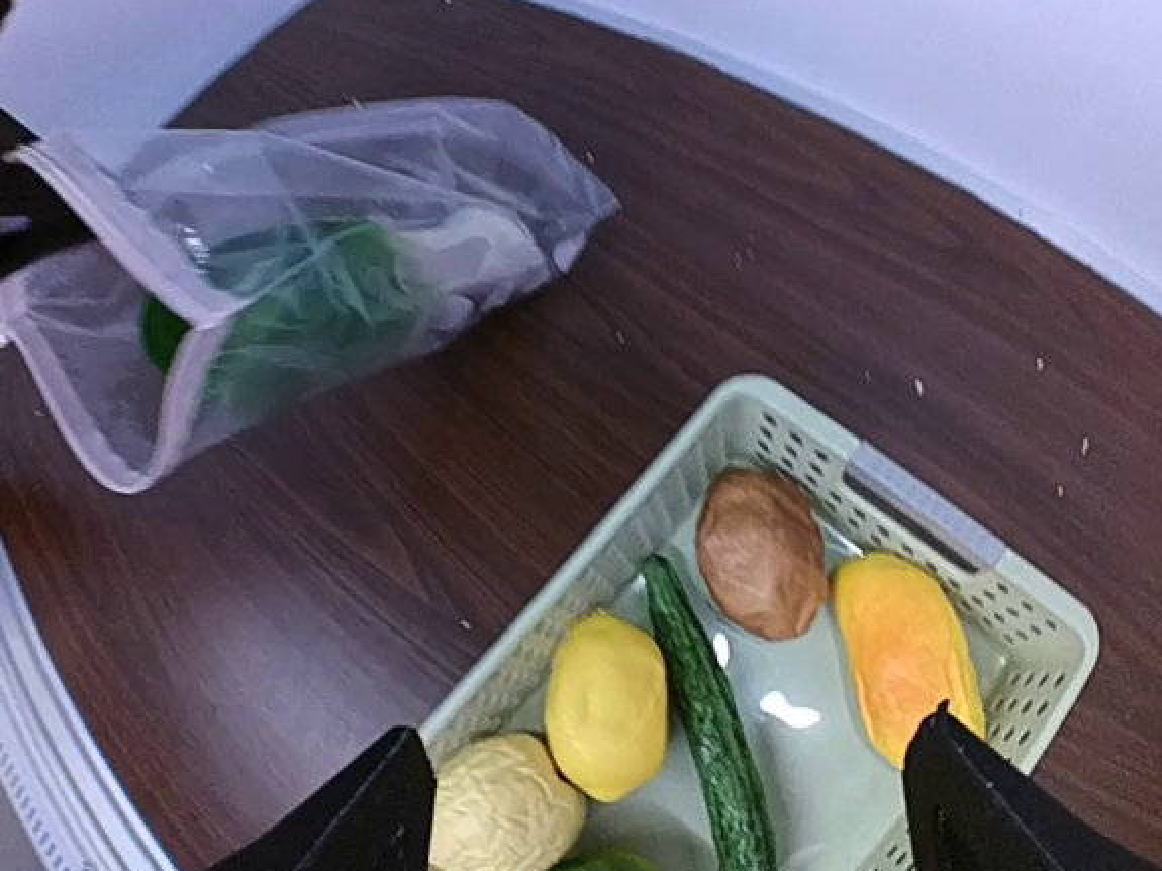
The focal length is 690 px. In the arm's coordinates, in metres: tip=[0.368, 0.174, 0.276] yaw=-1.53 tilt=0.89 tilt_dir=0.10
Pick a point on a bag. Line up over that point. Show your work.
Bag: at (199, 340)
Going straight down, the gripper lands at: (704, 735)
Offset right in the picture ≈ -0.140 m
Offset up in the picture ≈ 0.101 m
Picture right, in the arm's axes = (cos(yaw), sin(yaw)) = (cos(-1.53), sin(-1.53)) = (0.041, -0.999)
Picture up, in the arm's axes = (-sin(yaw), cos(yaw)) = (0.999, 0.041)
Move = offset right · picture right + offset up · picture up = -0.140 · (0.041, -0.999) + 0.101 · (0.999, 0.041) = (0.095, 0.144) m
New position = tip + move = (0.368, 0.174) + (0.095, 0.144) = (0.463, 0.318) m
Length of the move = √(0.095² + 0.144²) = 0.173 m
Already lined up (within 0.02 m)? 0.173 ≥ 0.02, so no
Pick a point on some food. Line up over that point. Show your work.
Food: at (904, 637)
Going straight down, the gripper lands at: (704, 735)
Offset right in the picture ≈ 0.091 m
Offset up in the picture ≈ 0.037 m
Picture right, in the arm's axes = (cos(yaw), sin(yaw)) = (cos(-1.53), sin(-1.53)) = (0.041, -0.999)
Picture up, in the arm's axes = (-sin(yaw), cos(yaw)) = (0.999, 0.041)
Move = offset right · picture right + offset up · picture up = 0.091 · (0.041, -0.999) + 0.037 · (0.999, 0.041) = (0.041, -0.089) m
New position = tip + move = (0.368, 0.174) + (0.041, -0.089) = (0.409, 0.085) m
Length of the move = √(0.041² + (-0.089)²) = 0.098 m
Already lined up (within 0.02 m)? 0.098 ≥ 0.02, so no
